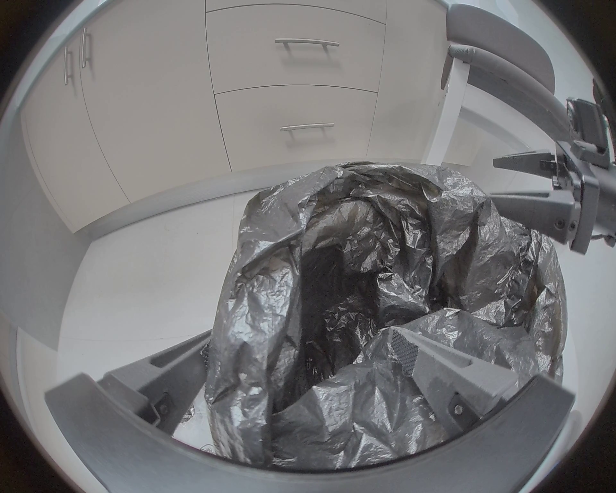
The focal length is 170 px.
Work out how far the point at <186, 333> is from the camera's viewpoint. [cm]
Somewhere near 26.1 centimeters.
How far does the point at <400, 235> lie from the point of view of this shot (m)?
It's about 0.105 meters away.
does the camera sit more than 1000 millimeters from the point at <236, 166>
Nope.
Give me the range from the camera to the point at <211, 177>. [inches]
Its depth is about 17.1 inches.
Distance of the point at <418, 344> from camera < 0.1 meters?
Yep.
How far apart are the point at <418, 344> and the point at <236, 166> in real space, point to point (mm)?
Roughly 536 millimeters.
